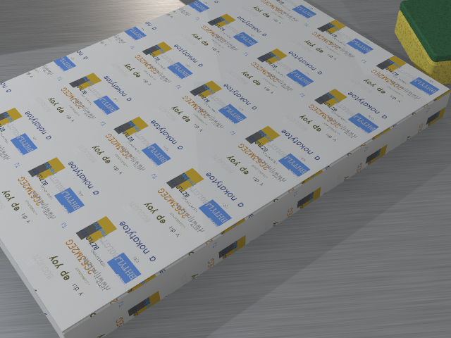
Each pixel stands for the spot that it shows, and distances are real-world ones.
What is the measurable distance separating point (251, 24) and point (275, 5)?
2.8cm

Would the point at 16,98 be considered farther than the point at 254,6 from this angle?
No

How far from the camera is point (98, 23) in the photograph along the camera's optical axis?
45.0cm

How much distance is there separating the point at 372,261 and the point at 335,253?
18 millimetres

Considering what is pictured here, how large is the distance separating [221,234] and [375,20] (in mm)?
235

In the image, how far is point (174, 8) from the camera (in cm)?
46.2

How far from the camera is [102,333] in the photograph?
0.904ft

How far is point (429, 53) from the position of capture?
1.254 ft

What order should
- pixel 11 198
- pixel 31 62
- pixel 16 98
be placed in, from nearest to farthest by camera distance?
pixel 11 198
pixel 16 98
pixel 31 62

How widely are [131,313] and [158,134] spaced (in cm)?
10.1

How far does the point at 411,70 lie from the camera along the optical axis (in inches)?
14.70

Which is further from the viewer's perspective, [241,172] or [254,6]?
[254,6]

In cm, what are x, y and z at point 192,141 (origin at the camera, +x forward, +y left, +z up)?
(33.4, 1.7, 1.4)

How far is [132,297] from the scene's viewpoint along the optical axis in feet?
0.899

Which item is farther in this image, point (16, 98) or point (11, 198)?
point (16, 98)

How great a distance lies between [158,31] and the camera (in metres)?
0.406

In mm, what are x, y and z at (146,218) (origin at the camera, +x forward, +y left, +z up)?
(298, 38, -24)

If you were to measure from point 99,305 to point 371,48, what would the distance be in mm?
233

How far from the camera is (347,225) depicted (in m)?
0.319

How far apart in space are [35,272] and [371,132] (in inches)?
7.30

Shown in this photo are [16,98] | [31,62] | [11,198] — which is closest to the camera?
[11,198]

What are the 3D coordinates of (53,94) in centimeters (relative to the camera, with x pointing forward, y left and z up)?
(36.3, 10.0, 4.3)

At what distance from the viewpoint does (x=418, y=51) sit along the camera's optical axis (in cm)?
39.8
